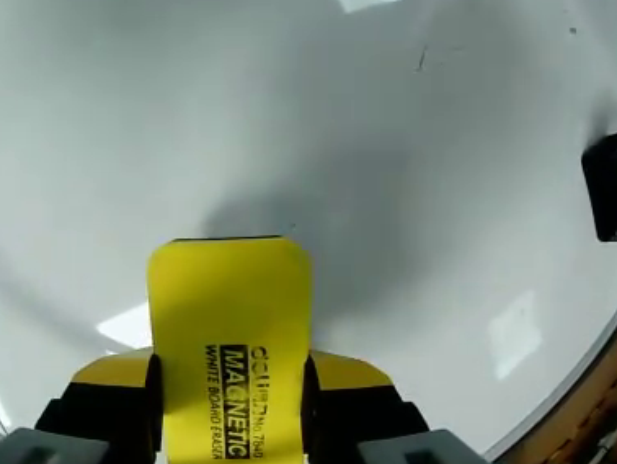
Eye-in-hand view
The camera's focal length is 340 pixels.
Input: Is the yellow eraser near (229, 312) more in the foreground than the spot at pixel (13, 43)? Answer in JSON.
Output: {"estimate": true}
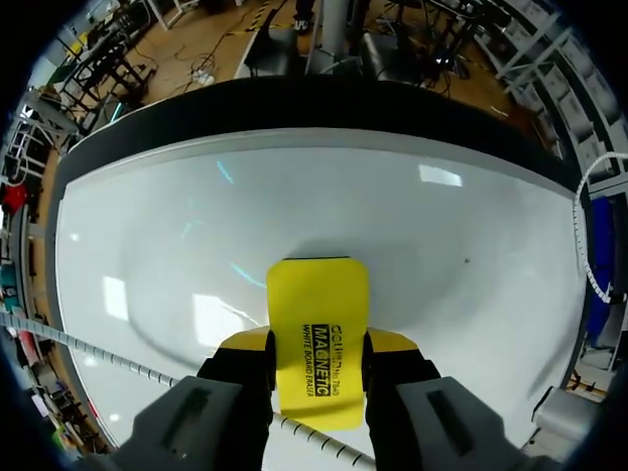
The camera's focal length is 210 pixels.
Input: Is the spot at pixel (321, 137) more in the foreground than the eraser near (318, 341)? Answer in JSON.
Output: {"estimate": false}
